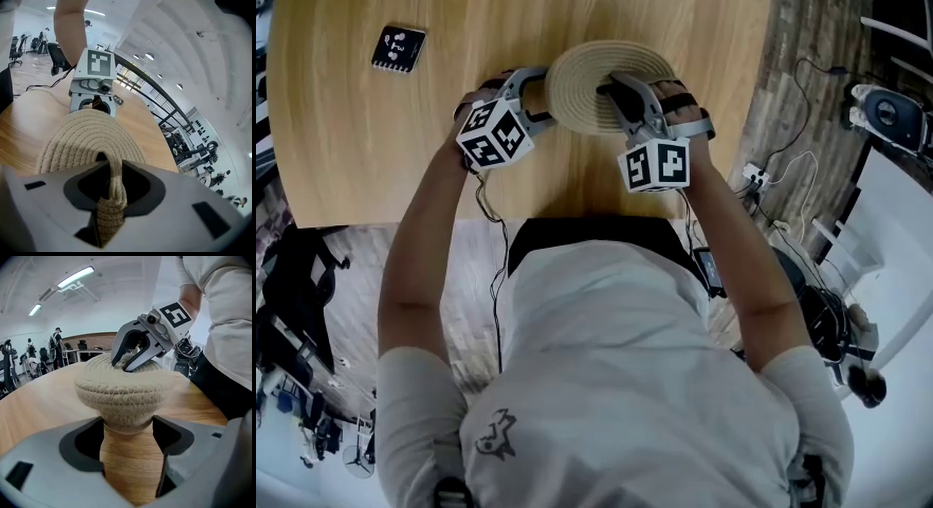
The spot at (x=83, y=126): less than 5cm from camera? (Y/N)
N
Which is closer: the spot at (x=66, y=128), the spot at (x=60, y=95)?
the spot at (x=66, y=128)
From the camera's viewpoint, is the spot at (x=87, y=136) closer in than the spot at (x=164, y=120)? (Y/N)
Y
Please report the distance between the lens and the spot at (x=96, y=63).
11.7cm
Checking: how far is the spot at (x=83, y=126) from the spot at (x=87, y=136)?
1.7cm
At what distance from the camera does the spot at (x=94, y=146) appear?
10.2cm
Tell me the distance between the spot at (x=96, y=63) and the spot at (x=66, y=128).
14.0cm
